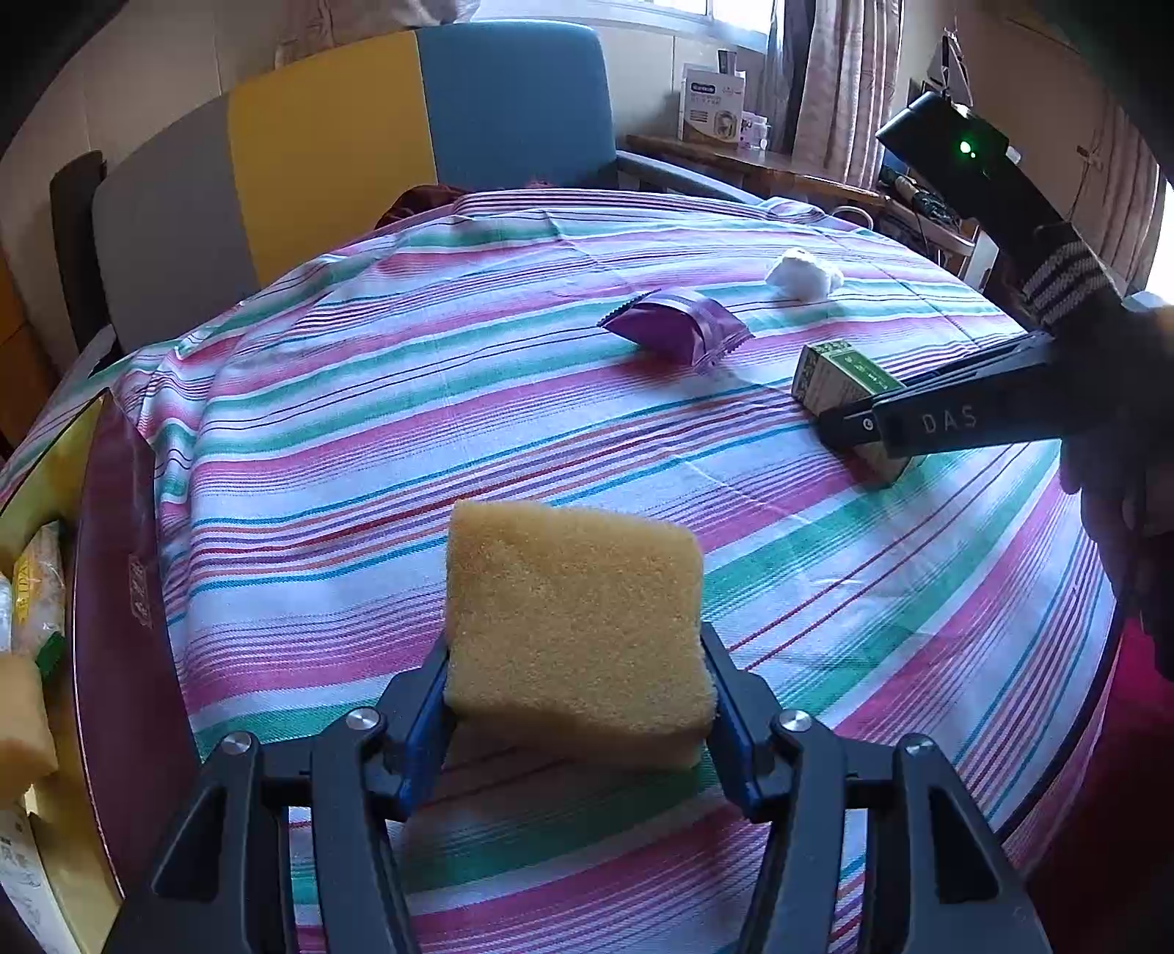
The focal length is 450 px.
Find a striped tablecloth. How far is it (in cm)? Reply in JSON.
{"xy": [367, 456], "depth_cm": 17.0}
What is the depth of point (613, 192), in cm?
38.2
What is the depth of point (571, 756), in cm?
9.4
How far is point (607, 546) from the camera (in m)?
0.10
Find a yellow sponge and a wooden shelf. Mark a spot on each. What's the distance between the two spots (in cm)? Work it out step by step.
Yellow sponge: at (573, 624), depth ≈ 9.4 cm
Wooden shelf: at (749, 158), depth ≈ 69.5 cm
Difference in the image plane ≈ 86.8 cm
Depth difference = 69.5 − 9.4 = 60.1 cm
Total distance = √(difference in the image plane² + depth difference²) = √(86.8² + 60.1²) = 105.6 cm
